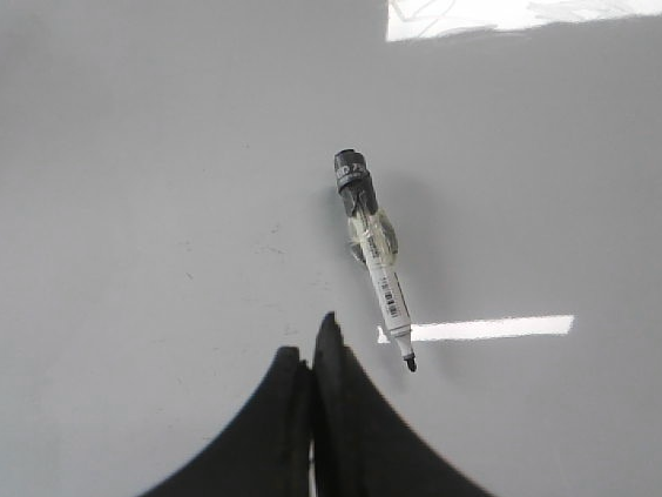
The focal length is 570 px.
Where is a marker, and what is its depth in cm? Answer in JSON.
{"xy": [371, 232], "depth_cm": 34.0}
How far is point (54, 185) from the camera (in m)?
0.379
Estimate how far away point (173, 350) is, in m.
0.355
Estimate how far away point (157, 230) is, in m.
0.370
